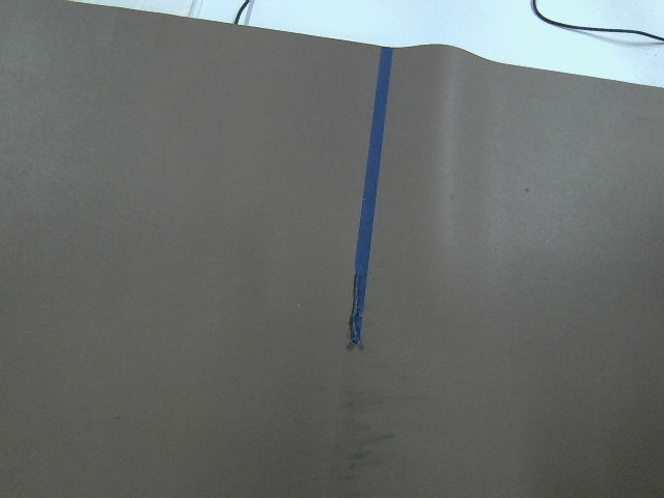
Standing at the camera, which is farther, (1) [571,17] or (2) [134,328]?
(1) [571,17]

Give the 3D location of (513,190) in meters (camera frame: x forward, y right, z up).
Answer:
(0.376, 0.141, 0.048)

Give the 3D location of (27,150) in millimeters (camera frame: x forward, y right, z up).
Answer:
(369, -234, 77)

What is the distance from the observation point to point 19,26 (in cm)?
40.4

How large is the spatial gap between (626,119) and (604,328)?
182 mm

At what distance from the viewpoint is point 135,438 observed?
0.309 metres

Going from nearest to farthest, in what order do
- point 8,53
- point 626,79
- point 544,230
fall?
point 544,230 < point 8,53 < point 626,79

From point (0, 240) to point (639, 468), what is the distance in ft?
1.535

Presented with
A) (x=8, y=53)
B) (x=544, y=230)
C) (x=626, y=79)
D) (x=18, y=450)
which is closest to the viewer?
(x=18, y=450)

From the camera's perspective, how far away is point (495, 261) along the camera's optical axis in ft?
1.171

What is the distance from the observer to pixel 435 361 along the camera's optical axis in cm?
33.2

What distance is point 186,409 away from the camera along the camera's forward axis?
0.316 m

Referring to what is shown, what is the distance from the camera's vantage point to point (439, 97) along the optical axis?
0.400 m

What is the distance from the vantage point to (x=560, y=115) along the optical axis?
0.400 metres

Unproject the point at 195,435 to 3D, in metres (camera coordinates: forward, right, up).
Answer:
(0.311, -0.088, -0.118)

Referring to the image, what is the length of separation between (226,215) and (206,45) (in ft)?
0.513

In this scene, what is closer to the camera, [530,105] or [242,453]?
[242,453]

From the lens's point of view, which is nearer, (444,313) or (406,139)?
(444,313)

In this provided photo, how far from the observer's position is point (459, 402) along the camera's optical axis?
32.4 cm

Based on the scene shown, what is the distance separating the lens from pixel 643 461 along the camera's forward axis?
318 mm

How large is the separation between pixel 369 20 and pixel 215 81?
24.8 cm

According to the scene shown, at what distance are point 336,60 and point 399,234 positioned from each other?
0.534ft

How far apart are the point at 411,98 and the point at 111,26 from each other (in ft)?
0.855
